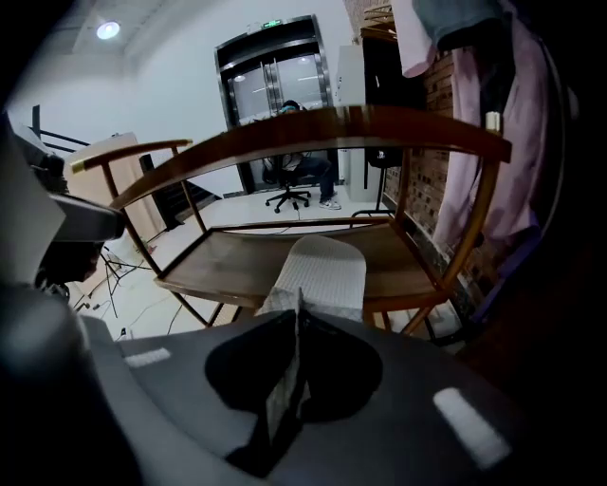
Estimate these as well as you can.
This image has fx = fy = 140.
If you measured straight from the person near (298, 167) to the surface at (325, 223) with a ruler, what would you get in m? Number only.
1.35
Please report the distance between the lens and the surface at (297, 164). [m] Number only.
1.48
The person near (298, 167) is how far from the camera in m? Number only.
1.53
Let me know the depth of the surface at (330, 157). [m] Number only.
2.20
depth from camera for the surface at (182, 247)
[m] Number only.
1.44
